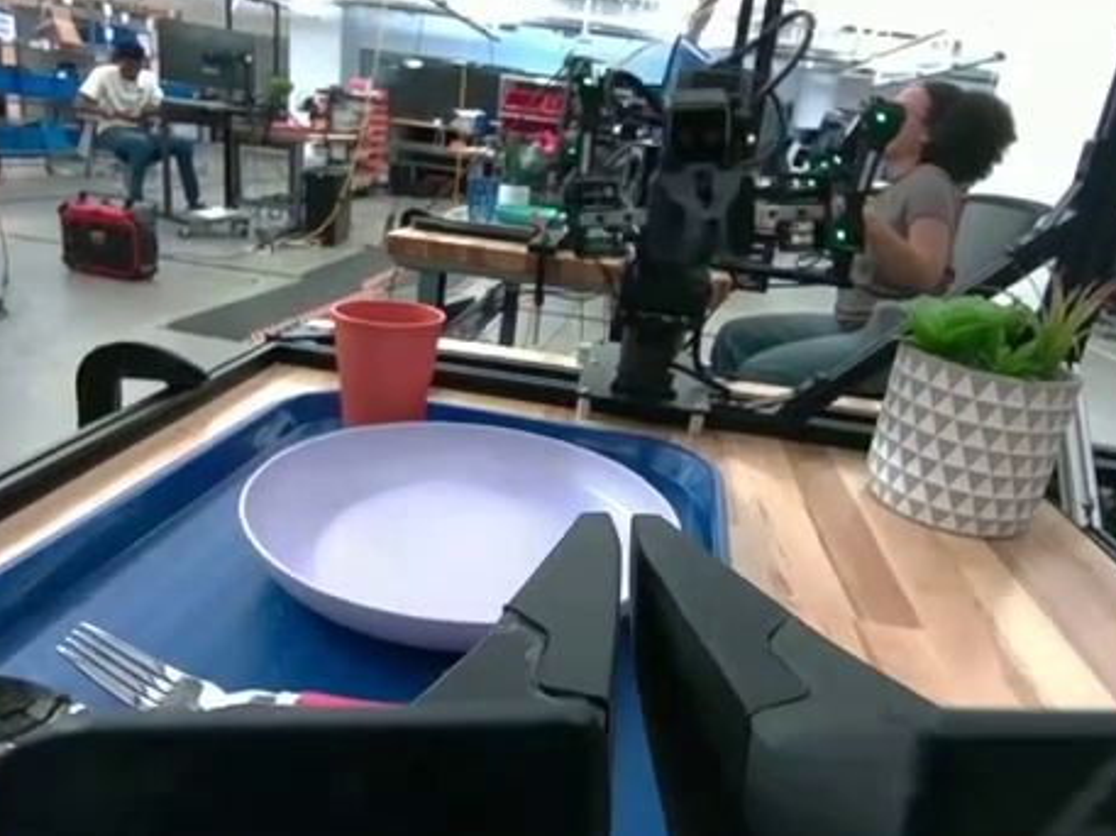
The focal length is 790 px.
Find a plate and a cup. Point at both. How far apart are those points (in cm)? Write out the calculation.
Plate: pixel (404, 517), depth ≈ 48.4 cm
Cup: pixel (387, 328), depth ≈ 52.6 cm
Difference in the image plane ≈ 12.1 cm
Depth difference = 52.6 - 48.4 = 4.2 cm
Total distance = √(difference in the image plane² + depth difference²) = √(12.1² + 4.2²) = 12.8 cm
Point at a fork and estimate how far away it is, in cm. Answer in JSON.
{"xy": [142, 680], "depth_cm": 34.0}
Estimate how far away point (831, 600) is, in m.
0.479
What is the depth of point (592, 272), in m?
1.679
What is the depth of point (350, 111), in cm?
524.9
